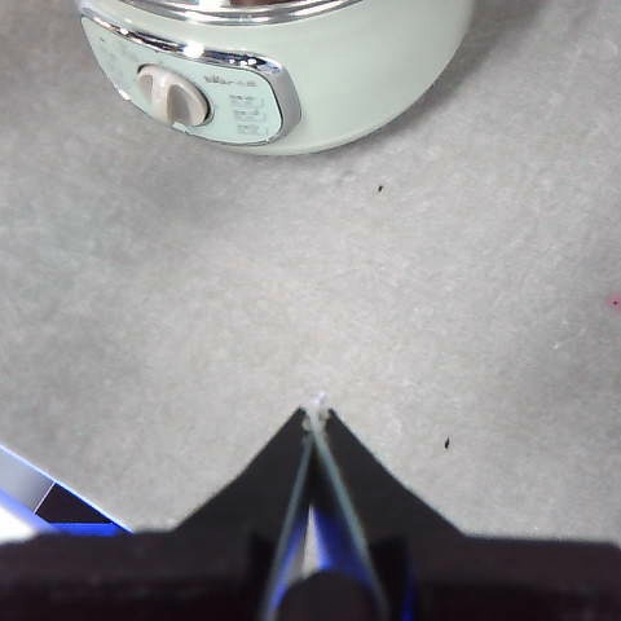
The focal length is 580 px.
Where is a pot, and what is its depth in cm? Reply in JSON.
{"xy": [337, 76], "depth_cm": 29.9}
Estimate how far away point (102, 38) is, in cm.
29.7
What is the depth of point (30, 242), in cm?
38.6
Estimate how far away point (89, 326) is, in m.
0.37
